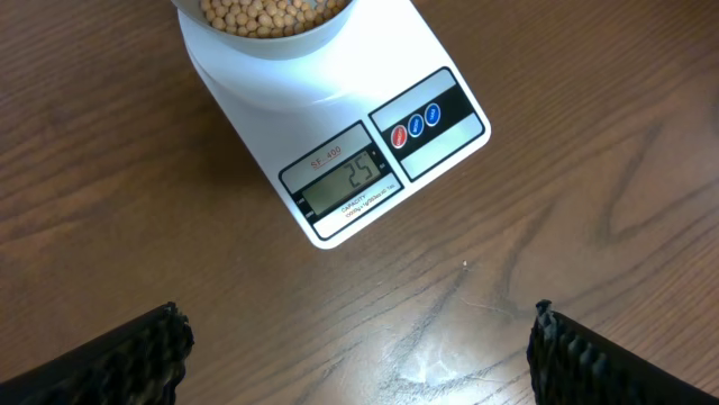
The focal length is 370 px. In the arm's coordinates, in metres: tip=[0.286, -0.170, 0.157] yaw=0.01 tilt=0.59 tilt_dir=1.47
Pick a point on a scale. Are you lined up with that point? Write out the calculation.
Scale: pixel (357, 118)
Spot straight below the gripper: (342, 280)
Offset right in the image ~ 0.007 m
Offset up in the image ~ 0.110 m
Image right, in the arm's axes = (cos(yaw), sin(yaw)) = (cos(0.01), sin(0.01)) = (1.000, 0.010)
Image up, in the arm's axes = (-sin(yaw), cos(yaw)) = (-0.010, 1.000)
Move = offset right * image right + offset up * image up = 0.007 * (1.000, 0.010) + 0.110 * (-0.010, 1.000) = (0.006, 0.110) m
Target = tip + move = (0.286, -0.170) + (0.006, 0.110) = (0.292, -0.060) m
Length of the move = sqrt(0.006**2 + 0.110**2) = 0.110 m
Lined up (within 0.02 m)? 0.110 >= 0.02, so no
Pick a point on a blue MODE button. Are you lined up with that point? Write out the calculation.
Blue MODE button: pixel (416, 125)
Spot straight below the gripper: (342, 280)
Offset right in the image ~ 0.048 m
Offset up in the image ~ 0.108 m
Image right, in the arm's axes = (cos(yaw), sin(yaw)) = (cos(0.01), sin(0.01)) = (1.000, 0.010)
Image up, in the arm's axes = (-sin(yaw), cos(yaw)) = (-0.010, 1.000)
Move = offset right * image right + offset up * image up = 0.048 * (1.000, 0.010) + 0.108 * (-0.010, 1.000) = (0.047, 0.108) m
Target = tip + move = (0.286, -0.170) + (0.047, 0.108) = (0.333, -0.062) m
Length of the move = sqrt(0.047**2 + 0.108**2) = 0.118 m
Lined up (within 0.02 m)? 0.118 >= 0.02, so no
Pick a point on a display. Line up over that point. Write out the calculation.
Display: pixel (357, 170)
Spot straight below the gripper: (342, 280)
Offset right in the image ~ 0.008 m
Offset up in the image ~ 0.075 m
Image right, in the arm's axes = (cos(yaw), sin(yaw)) = (cos(0.01), sin(0.01)) = (1.000, 0.010)
Image up, in the arm's axes = (-sin(yaw), cos(yaw)) = (-0.010, 1.000)
Move = offset right * image right + offset up * image up = 0.008 * (1.000, 0.010) + 0.075 * (-0.010, 1.000) = (0.007, 0.075) m
Target = tip + move = (0.286, -0.170) + (0.007, 0.075) = (0.293, -0.095) m
Length of the move = sqrt(0.007**2 + 0.075**2) = 0.075 m
Already lined up (within 0.02 m)? 0.075 >= 0.02, so no
